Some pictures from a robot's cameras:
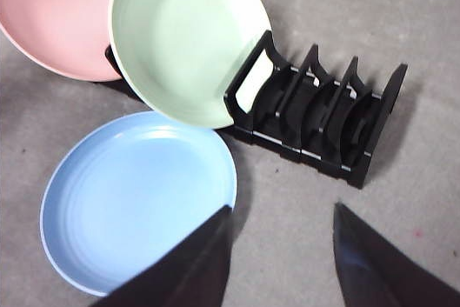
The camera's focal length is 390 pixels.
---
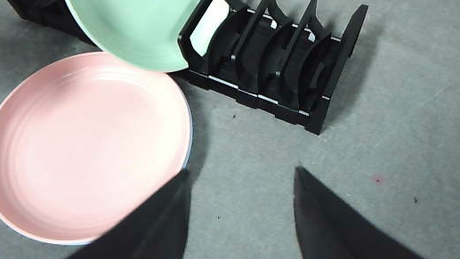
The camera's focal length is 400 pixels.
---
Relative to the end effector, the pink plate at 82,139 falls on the left.
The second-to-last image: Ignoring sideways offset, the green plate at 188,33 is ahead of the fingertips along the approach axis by 14in.
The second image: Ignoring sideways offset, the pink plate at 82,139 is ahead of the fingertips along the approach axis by 11in.
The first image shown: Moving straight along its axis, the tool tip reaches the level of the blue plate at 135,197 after 10in.
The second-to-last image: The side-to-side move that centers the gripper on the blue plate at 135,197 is 6in left.
